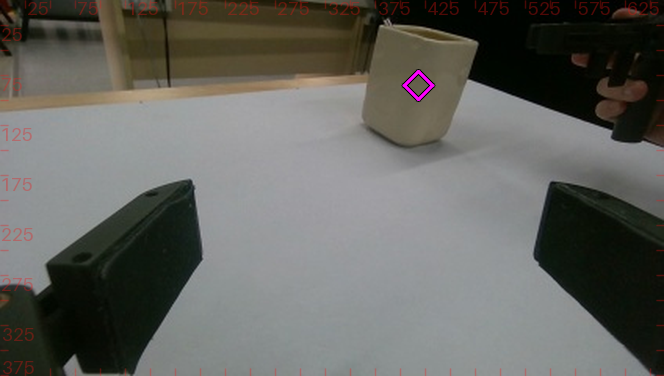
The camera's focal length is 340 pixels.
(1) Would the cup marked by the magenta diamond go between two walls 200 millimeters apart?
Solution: yes
